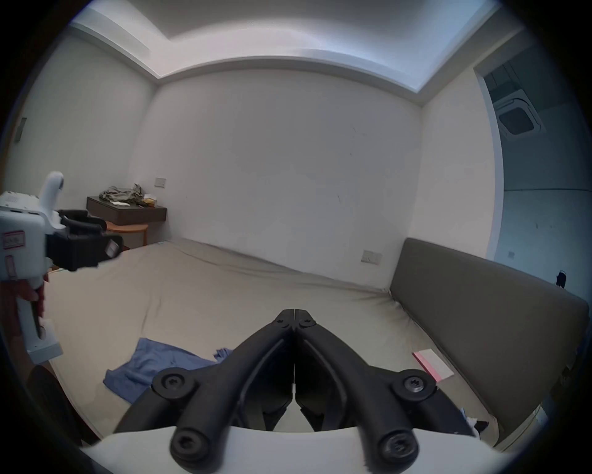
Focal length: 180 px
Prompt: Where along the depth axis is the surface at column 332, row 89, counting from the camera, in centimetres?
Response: 121.6cm.

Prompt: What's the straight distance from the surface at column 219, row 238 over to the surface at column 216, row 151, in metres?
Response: 0.796m.

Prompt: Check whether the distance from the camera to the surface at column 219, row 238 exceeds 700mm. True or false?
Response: True.

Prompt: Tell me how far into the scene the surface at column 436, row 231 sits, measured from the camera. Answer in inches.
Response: 38.5in.

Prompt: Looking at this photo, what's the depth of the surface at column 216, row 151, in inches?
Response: 53.9in.

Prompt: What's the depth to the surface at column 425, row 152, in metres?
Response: 1.176m.

